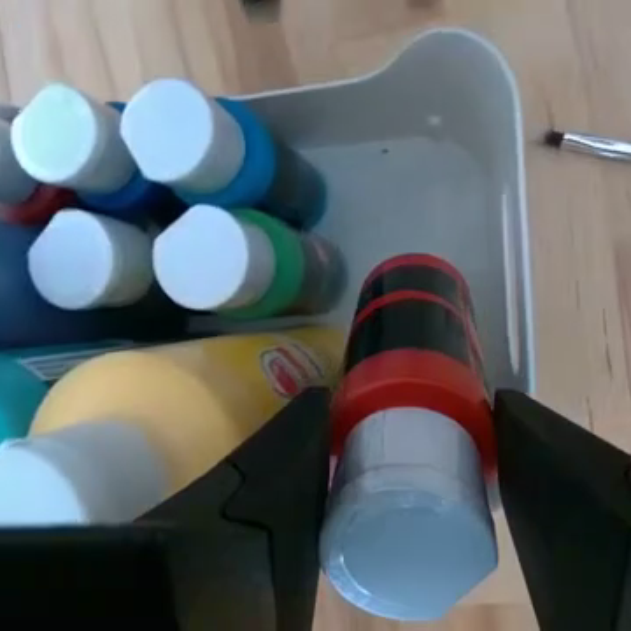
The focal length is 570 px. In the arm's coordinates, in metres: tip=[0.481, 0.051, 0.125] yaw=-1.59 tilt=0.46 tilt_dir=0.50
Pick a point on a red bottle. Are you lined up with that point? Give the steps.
Red bottle: at (402, 379)
Spot straight below the gripper: (414, 419)
Offset right in the picture ~ 0.000 m
Offset up in the picture ~ 0.008 m
Picture right, in the arm's axes = (cos(yaw), sin(yaw)) = (cos(-1.59), sin(-1.59)) = (-0.019, -1.000)
Picture up, in the arm's axes = (-sin(yaw), cos(yaw)) = (1.000, -0.019)
Move = offset right * picture right + offset up * picture up = 0.000 * (-0.019, -1.000) + 0.008 * (1.000, -0.019) = (0.008, 0.000) m
New position = tip + move = (0.481, 0.051) + (0.008, 0.000) = (0.489, 0.051) m
Length of the move = sqrt(0.008**2 + 0.000**2) = 0.008 m
Lined up (within 0.02 m)? 0.008 < 0.02, so yes
